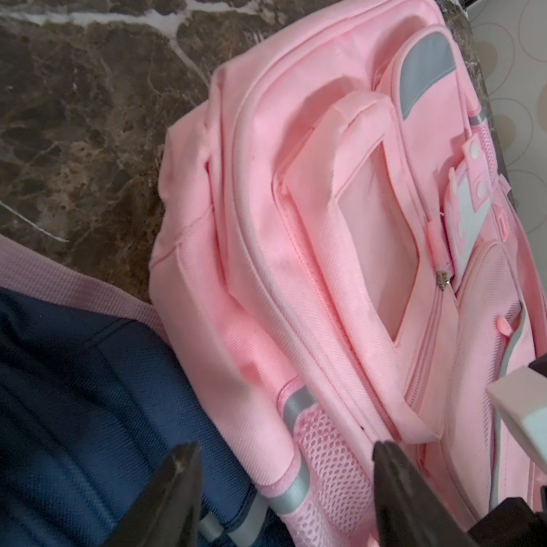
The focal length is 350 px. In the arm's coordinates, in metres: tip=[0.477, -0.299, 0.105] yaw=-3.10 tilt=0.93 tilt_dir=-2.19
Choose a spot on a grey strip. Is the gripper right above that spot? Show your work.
Grey strip: at (301, 399)
Going straight down, the gripper lands at: (227, 434)
Error right in the picture ≈ 0.026 m
Error up in the picture ≈ 0.009 m
Picture right, in the arm's axes = (cos(yaw), sin(yaw)) = (cos(-3.10), sin(-3.10)) = (-0.999, -0.042)
Picture up, in the arm's axes = (-sin(yaw), cos(yaw)) = (0.042, -0.999)
Move = error right * picture right + error up * picture up = 0.026 * (-0.999, -0.042) + 0.009 * (0.042, -0.999) = (-0.026, -0.010) m
Target = tip + move = (0.477, -0.299) + (-0.026, -0.010) = (0.451, -0.309) m
Distance to move = sqrt((-0.026)^2 + (-0.010)^2) = 0.028 m
Lined up (within 0.02 m)? 0.028 >= 0.02, so no
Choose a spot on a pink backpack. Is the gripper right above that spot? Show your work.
Pink backpack: at (348, 298)
Going straight down, the gripper lands at: (227, 434)
Error right in the picture ≈ 0.043 m
Error up in the picture ≈ 0.044 m
Picture right, in the arm's axes = (cos(yaw), sin(yaw)) = (cos(-3.10), sin(-3.10)) = (-0.999, -0.042)
Picture up, in the arm's axes = (-sin(yaw), cos(yaw)) = (0.042, -0.999)
Move = error right * picture right + error up * picture up = 0.043 * (-0.999, -0.042) + 0.044 * (0.042, -0.999) = (-0.041, -0.046) m
Target = tip + move = (0.477, -0.299) + (-0.041, -0.046) = (0.436, -0.345) m
Distance to move = sqrt((-0.041)^2 + (-0.046)^2) = 0.062 m
Lined up (within 0.02 m)? 0.062 >= 0.02, so no
